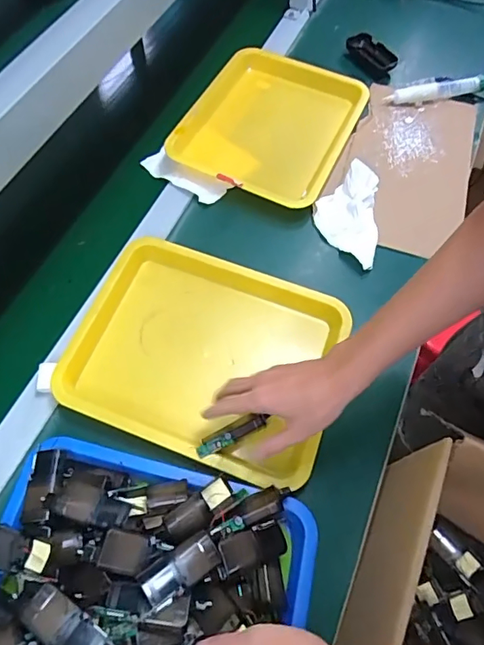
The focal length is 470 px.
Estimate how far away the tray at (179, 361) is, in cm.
61.4
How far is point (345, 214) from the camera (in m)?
0.697
